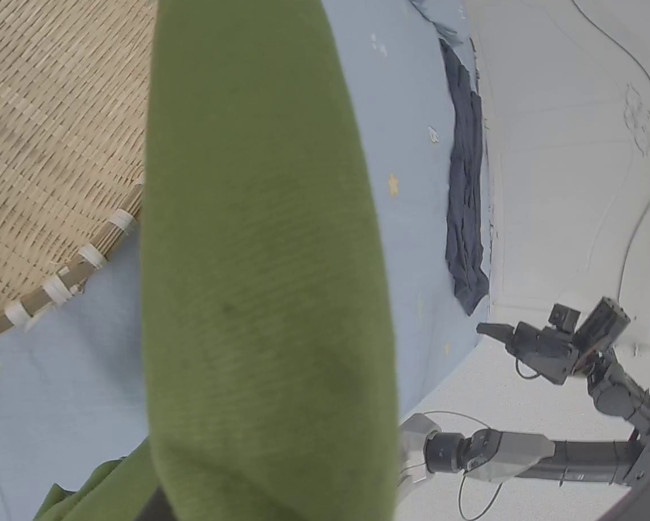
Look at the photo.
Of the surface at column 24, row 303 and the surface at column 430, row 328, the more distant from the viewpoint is the surface at column 430, row 328.
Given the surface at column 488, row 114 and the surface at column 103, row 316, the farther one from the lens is the surface at column 488, row 114.
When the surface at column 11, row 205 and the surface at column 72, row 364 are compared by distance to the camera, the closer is the surface at column 11, row 205.
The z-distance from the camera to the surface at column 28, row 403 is 5.0 in.
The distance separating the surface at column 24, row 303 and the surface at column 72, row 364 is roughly 3.5 in.
